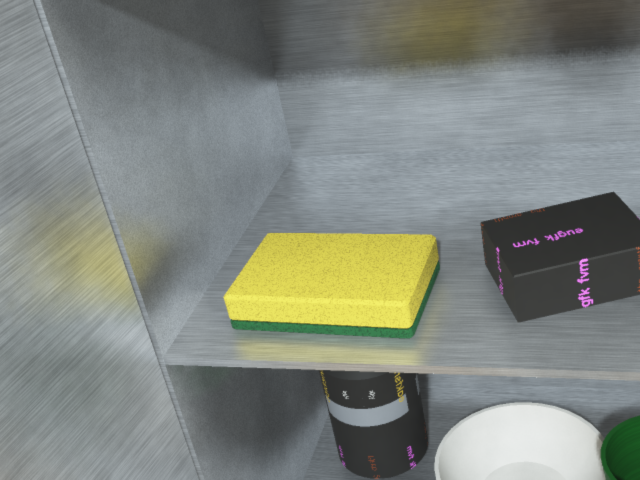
Which is the closer of the two, the box at column 571, row 256 or the point at column 427, row 184? Reply in plain English.
Answer:
Going with the box at column 571, row 256.
Which has the lower depth value, the point at column 522, row 396 or the sponge at column 335, row 284? Reply in plain English.
Answer:
Pretty sure it's the sponge at column 335, row 284.
Distance of the point at column 127, row 45 from the lens? Reply in plain English.
Answer:
Somewhere near 49.1 cm.
Tell me the distance from the camera to the point at column 255, row 128. Reply in plain English.
Answer:
Estimated at 65.4 cm.
How far is it from the box at column 571, row 256 over to the sponge at column 335, row 284? Reply in plain English.
Answer:
About 12.8 cm.
Give me the depth of the point at column 93, row 268. Reply in plain English.
Answer:
It's 46.8 cm away.
Depth estimate for the point at column 260, row 31, please. Reply in plain English.
Answer:
Its depth is about 66.6 cm.
What distance separates the point at column 378, row 436 from the camera? Reply in plain English.
Answer:
Approximately 69.1 cm.
